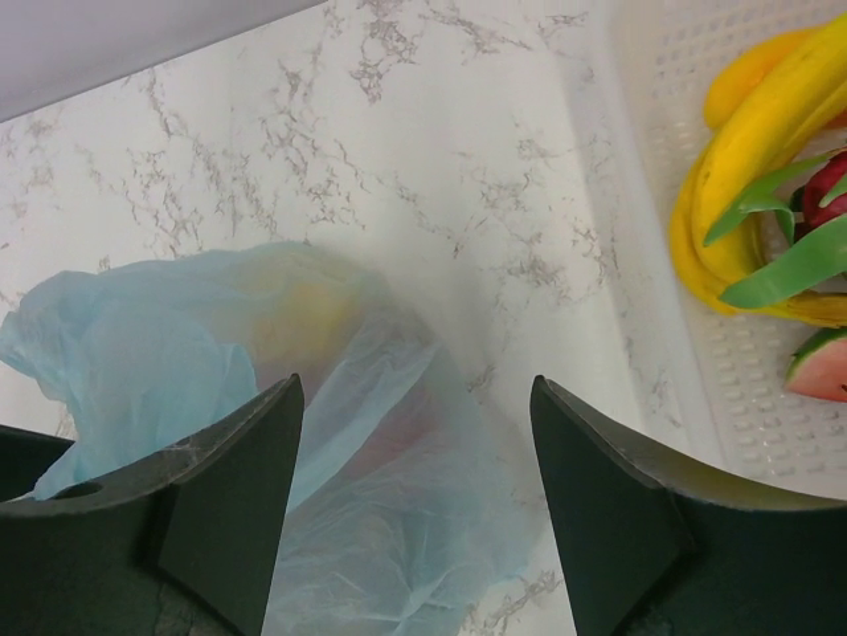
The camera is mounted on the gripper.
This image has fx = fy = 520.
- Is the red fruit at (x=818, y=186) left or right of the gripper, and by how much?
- Something like 217 millimetres to the right.
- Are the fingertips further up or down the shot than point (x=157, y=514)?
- In the shot, the fingertips appear further up.
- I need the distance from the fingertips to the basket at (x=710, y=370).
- Around 267 millimetres, I'd say.
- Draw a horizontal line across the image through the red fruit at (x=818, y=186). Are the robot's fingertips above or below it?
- The robot's fingertips appear below the red fruit at (x=818, y=186) in the image.
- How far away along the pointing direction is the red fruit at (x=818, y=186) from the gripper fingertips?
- 150 millimetres along the approach axis.
